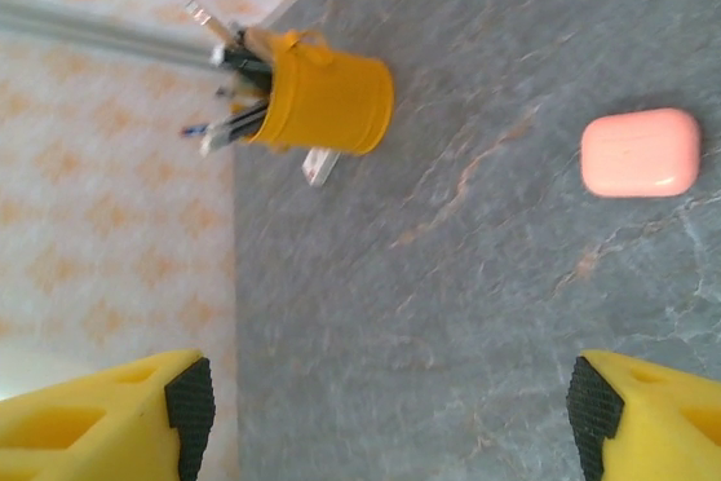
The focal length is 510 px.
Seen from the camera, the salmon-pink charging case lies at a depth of 10 inches.
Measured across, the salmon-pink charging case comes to 2 inches.
